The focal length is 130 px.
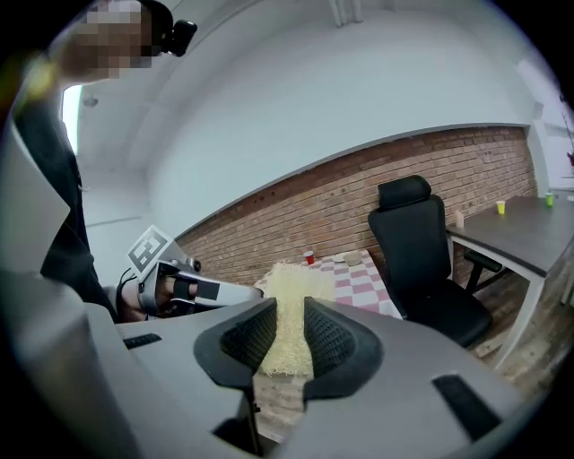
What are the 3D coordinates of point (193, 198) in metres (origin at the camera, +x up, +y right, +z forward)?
(0.386, -1.133, 1.418)

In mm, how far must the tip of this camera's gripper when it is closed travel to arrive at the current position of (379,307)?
493

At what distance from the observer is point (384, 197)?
73.6 centimetres

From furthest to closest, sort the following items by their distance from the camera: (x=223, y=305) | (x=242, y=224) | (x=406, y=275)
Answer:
(x=242, y=224) > (x=406, y=275) > (x=223, y=305)

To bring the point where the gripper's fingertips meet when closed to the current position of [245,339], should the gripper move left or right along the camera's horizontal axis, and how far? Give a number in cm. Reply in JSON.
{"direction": "left", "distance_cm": 1.8}

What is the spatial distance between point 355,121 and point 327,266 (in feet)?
3.317

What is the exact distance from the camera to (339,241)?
103.0 cm

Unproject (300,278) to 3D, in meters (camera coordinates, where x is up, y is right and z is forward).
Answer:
(-0.044, 0.012, 0.121)

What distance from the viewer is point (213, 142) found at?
3.864ft

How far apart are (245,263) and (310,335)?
1454mm

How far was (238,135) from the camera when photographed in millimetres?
1053

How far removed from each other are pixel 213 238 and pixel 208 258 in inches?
13.51

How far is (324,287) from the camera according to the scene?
12.4 cm

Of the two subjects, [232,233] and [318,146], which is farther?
[232,233]

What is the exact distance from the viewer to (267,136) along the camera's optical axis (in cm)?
95.5

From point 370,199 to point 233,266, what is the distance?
1541mm

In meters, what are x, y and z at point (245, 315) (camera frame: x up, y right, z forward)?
(-0.052, -0.026, 0.075)

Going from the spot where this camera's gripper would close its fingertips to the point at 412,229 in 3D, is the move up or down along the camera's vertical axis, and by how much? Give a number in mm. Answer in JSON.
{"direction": "up", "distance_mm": 58}

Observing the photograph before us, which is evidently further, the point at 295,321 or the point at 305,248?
the point at 305,248

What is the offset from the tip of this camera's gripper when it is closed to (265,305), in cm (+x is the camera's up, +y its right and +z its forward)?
(-0.3, -1.0, -1.3)

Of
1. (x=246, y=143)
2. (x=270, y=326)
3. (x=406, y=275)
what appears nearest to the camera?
(x=270, y=326)

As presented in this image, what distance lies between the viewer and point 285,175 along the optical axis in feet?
3.171

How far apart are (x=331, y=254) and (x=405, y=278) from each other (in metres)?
0.568

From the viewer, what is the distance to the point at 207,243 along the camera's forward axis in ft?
5.413

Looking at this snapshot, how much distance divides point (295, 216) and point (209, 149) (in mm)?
1175

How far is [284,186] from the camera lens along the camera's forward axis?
44.51 inches

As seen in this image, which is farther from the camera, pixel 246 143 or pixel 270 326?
pixel 246 143
